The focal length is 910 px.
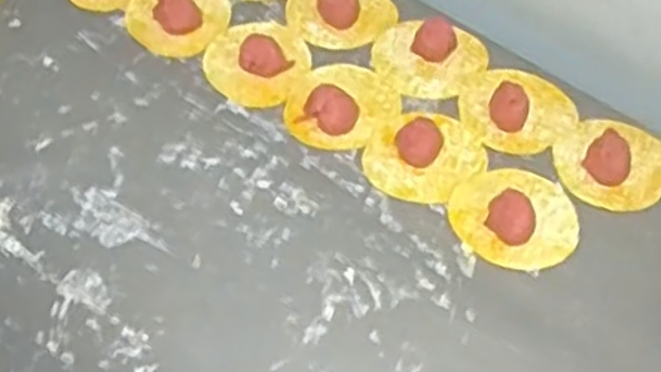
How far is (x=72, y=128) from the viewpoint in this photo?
66.7cm

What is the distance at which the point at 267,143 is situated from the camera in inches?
26.17

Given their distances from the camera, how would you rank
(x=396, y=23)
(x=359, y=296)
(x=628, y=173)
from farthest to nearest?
1. (x=396, y=23)
2. (x=628, y=173)
3. (x=359, y=296)

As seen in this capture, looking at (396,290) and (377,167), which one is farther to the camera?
(377,167)

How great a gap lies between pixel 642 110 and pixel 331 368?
1.189 ft

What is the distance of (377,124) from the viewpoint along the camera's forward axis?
0.675 meters

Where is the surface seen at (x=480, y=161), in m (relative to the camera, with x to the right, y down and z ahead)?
(0.108, -0.018, 0.659)

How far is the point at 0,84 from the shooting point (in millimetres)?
688

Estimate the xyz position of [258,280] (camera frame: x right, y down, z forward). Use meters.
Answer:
(-0.047, 0.062, 0.595)

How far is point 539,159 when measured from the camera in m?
0.668

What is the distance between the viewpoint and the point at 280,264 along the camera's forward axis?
60.4 cm

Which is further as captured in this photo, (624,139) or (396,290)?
(624,139)

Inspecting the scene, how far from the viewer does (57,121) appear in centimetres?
66.8

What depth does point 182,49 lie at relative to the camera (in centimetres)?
71.3

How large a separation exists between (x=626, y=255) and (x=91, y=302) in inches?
14.02

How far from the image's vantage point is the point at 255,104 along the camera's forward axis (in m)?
0.685

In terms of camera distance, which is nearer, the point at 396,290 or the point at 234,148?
the point at 396,290

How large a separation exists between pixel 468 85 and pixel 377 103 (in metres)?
0.075

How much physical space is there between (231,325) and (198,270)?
1.88 inches

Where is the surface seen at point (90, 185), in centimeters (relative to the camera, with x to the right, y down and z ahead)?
(-16.7, 0.0, 63.6)

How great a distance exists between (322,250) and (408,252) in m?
0.058

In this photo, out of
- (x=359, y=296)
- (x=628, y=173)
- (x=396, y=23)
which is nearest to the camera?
(x=359, y=296)

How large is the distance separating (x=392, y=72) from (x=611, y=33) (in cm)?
18.3
